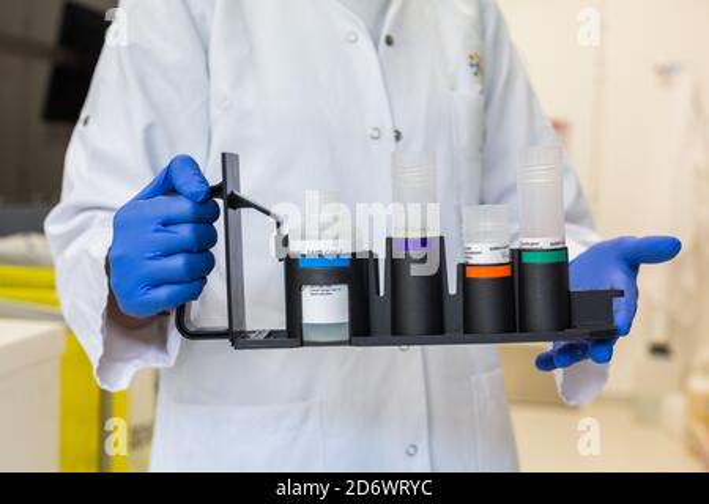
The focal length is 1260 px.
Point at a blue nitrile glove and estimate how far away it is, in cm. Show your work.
Position in the image: (164, 241)
Edge pixels: (137, 317), (193, 159)
Size in pixels = √((193 - 137)² + (317 - 159)²) = 168 px
Real size ≈ 11.4 cm
Distance = focal length × real size / size in pixels = 1260 × 11.4 / 168 = 85.5 cm
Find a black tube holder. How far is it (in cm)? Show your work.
Position in the image: (367, 296)
Edge pixels: (181, 306), (613, 334)
Size in pixels = √((613 - 181)² + (334 - 306)²) = 433 px
Real size ≈ 29.2 cm
Distance = focal length × real size / size in pixels = 1260 × 29.2 / 433 = 85.0 cm
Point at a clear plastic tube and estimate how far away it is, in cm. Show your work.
Position in the image: (542, 199)
Edge pixels: (542, 147), (542, 248)
Size in pixels = 248 - 147 = 101 px
Real size ≈ 6.8 cm
Distance = focal length × real size / size in pixels = 1260 × 6.8 / 101 = 84.8 cm
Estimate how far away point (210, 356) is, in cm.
100.1
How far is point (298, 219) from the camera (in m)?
0.840
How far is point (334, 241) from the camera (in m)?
0.833
